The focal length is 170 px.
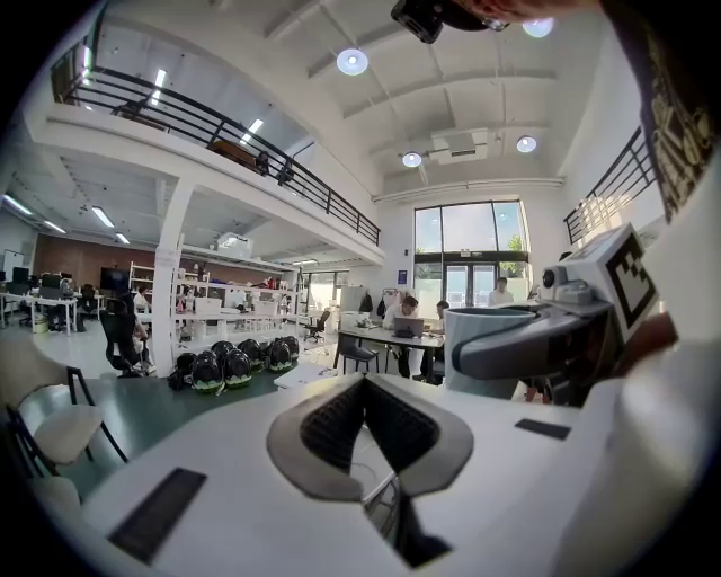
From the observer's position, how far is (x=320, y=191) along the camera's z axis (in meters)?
3.341

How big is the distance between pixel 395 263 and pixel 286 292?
3.653 meters

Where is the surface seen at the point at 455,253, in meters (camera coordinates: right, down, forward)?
(2.841, -1.106, 4.698)

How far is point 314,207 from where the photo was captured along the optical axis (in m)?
2.972

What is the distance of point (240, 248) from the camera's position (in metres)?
2.081

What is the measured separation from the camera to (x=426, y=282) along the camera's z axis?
16.631 feet

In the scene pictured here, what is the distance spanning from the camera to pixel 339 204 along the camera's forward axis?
3.921 metres

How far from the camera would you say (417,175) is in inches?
196.16

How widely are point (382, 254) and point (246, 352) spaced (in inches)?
179.45

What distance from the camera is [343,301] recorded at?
18.786ft

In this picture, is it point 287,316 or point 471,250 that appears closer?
point 287,316

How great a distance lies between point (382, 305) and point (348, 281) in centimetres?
166.2

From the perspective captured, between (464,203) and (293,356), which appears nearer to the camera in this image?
(293,356)

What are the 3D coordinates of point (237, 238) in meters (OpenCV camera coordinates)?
(-1.725, -0.712, 2.002)

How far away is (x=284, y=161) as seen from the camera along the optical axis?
283.9 cm

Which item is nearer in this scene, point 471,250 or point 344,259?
point 471,250

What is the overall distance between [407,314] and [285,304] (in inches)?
79.26

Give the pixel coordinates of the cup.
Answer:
(475, 384)
